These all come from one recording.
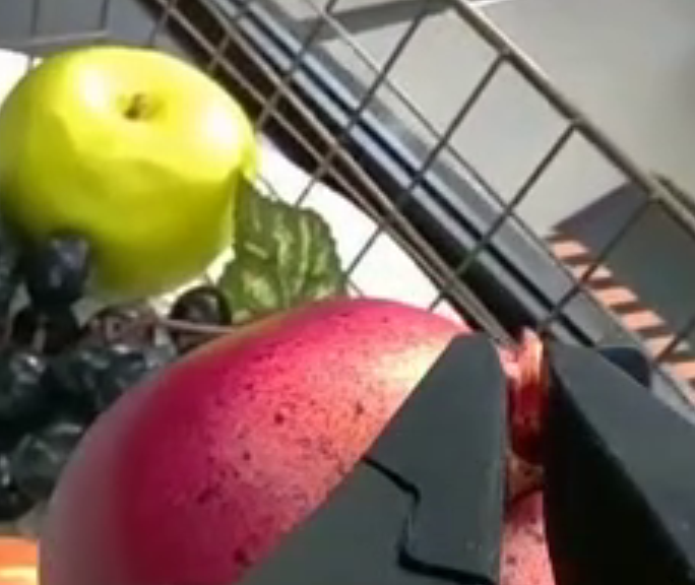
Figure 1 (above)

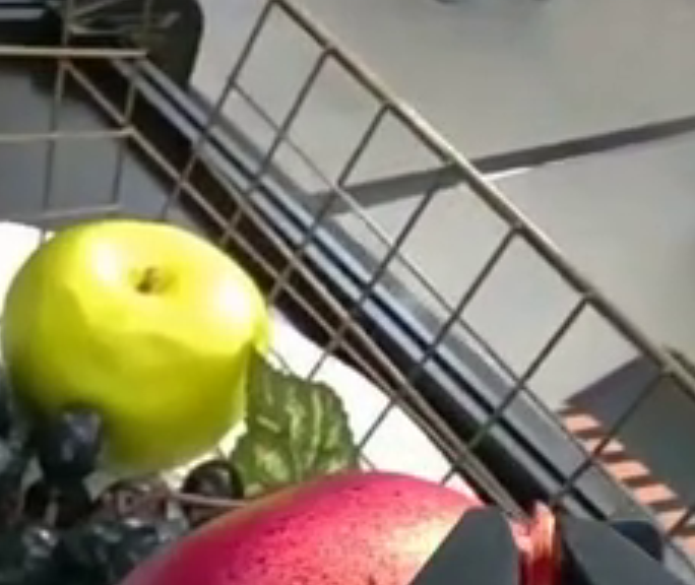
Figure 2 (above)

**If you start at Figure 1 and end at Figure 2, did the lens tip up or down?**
up

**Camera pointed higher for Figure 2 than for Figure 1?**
yes

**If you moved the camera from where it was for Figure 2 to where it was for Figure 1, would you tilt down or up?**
down

